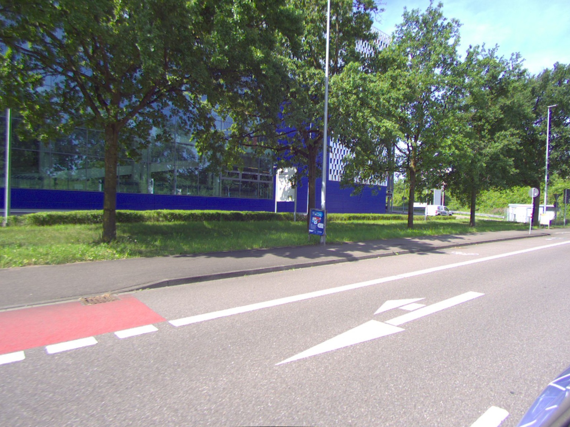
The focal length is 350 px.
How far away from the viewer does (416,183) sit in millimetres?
28949

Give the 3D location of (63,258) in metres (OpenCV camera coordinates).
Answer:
(-5.07, 0.99, 7.97)

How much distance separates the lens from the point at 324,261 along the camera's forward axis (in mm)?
9785

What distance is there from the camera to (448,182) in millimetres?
34124

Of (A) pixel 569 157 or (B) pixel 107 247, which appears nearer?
(B) pixel 107 247

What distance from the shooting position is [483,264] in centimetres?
996

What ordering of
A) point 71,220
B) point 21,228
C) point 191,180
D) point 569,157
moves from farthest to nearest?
1. point 191,180
2. point 569,157
3. point 71,220
4. point 21,228

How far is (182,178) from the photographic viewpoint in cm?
5412

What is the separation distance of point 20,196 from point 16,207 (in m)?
0.87

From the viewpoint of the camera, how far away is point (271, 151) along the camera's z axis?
2380 centimetres

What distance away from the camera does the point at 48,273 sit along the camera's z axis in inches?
277

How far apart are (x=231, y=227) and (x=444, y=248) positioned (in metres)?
10.5

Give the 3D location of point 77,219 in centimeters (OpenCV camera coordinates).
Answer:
(-1026, 25, 1721)

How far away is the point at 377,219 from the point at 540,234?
13.5 meters

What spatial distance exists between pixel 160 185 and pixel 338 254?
1820 inches

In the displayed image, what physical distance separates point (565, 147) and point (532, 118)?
4.14 metres

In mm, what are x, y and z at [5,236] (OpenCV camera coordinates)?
(-10164, 798, 12639)

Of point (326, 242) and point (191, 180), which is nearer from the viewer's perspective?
point (326, 242)

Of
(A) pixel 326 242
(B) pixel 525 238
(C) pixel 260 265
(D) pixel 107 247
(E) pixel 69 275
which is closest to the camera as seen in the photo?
(E) pixel 69 275

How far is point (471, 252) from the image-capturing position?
1292 centimetres

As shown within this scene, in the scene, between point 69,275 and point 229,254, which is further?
point 229,254

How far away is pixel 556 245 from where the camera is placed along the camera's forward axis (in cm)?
1626

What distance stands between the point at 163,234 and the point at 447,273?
12.0 meters
